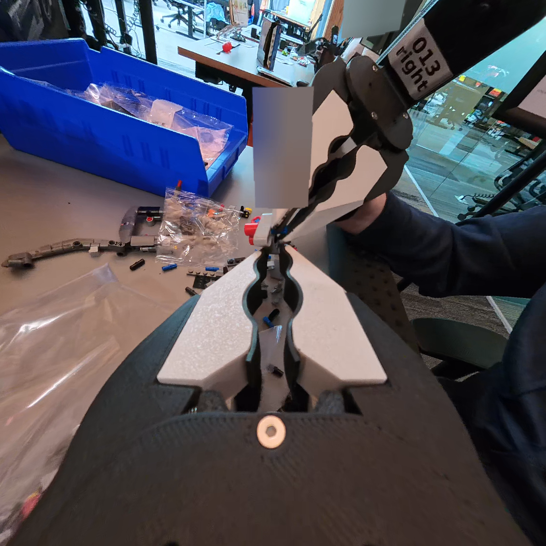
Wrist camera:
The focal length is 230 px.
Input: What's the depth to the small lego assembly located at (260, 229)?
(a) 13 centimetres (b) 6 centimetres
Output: a
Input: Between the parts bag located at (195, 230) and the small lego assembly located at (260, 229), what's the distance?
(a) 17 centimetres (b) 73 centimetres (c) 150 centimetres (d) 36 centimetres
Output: a
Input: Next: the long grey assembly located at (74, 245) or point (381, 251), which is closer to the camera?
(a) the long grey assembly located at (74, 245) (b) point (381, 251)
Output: a
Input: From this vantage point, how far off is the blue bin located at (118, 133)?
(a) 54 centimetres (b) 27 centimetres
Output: b
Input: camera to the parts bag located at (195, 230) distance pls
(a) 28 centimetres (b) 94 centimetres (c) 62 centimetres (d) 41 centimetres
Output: a
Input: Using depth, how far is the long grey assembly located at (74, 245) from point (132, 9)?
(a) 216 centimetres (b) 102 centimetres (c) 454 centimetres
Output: c
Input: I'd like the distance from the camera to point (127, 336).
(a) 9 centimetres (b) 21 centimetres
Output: b
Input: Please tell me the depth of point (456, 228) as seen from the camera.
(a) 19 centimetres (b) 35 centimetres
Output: b
